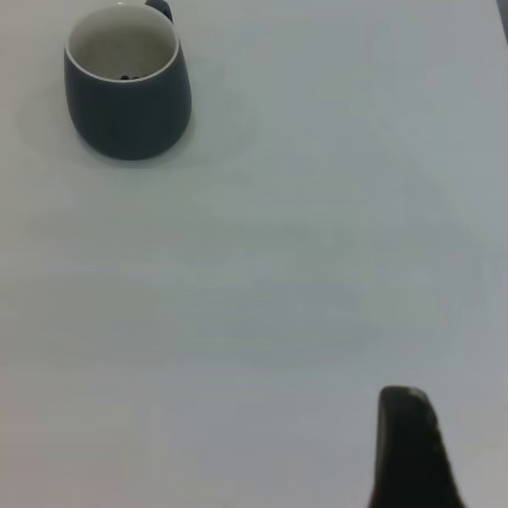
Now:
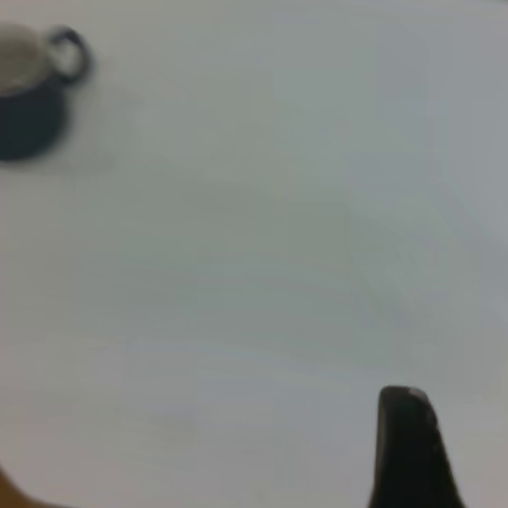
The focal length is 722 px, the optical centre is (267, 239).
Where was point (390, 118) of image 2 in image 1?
[275, 67]
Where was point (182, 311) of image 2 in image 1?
[86, 316]
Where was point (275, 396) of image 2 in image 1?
[208, 388]
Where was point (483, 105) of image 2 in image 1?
[368, 37]
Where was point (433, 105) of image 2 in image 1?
[317, 46]
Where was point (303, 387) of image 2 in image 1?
[237, 371]
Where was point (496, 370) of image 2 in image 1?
[435, 309]
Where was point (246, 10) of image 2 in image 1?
out of view
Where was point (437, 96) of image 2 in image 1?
[319, 36]
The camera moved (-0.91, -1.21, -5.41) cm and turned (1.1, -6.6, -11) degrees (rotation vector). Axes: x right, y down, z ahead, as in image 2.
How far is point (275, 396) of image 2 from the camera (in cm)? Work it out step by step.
Same point in image 1: (208, 388)
Lens distortion: small
With the camera's turn undone = (208, 388) rotated by (-1.1, 6.6, 11) degrees = (262, 396)
Shift in x = 262 - 275 = -13 px
Pixels from centre = 262 - 267 = -5 px
Depth = (focal length × move right - pixels from centre × move ahead) / shift = (722 × (-0.91) - (-5) × (-5.41)) / (-13) = (-657.02 - 27.05) / (-13) = -684.07 / (-13) = 52.6 cm
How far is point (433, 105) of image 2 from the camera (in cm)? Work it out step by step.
Same point in image 1: (317, 46)
Lens distortion: small
With the camera's turn undone = (317, 46) rotated by (-1.1, 6.6, 11) degrees = (436, 79)
Shift in y = 79 - 105 = -26 px
Pixels from centre = 79 - 239 = -160 px
Depth = (focal length × move down - pixels from centre × move ahead) / shift = (722 × (-1.21) - (-160) × (-5.41)) / (-26) = (-873.62 - 865.6) / (-26) = -1739.22 / (-26) = 66.9 cm
